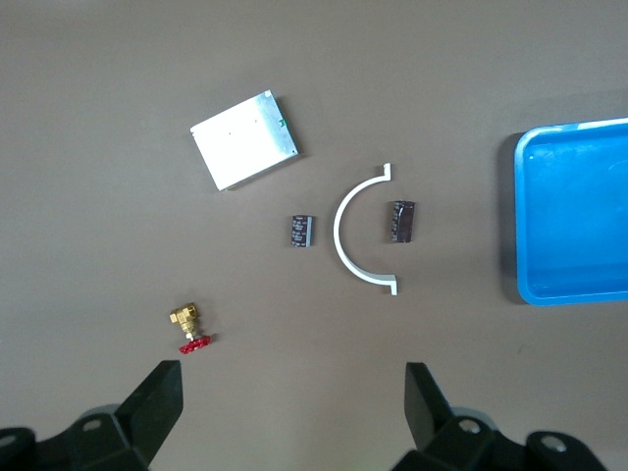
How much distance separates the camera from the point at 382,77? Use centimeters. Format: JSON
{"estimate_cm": 56.1}

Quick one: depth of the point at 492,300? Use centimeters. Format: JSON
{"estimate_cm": 60.2}

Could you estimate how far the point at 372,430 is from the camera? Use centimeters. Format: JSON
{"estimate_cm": 64.8}

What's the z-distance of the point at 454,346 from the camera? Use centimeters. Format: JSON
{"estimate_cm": 61.7}

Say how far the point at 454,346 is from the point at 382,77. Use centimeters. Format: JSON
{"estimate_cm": 43.8}

